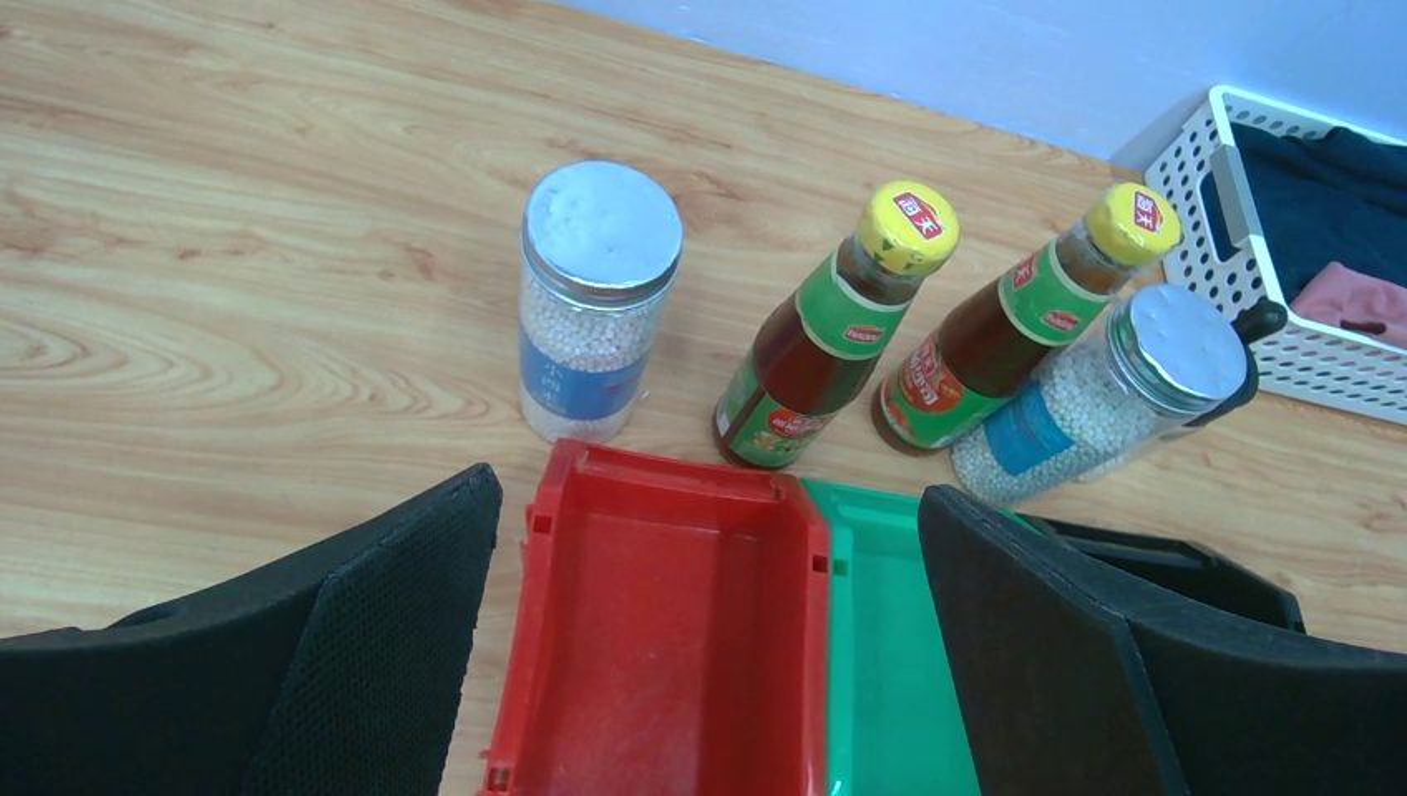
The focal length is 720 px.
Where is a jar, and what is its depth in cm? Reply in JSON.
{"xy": [603, 228], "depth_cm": 25.3}
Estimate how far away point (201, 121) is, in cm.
40.1
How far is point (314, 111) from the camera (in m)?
0.42
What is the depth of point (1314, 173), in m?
0.53
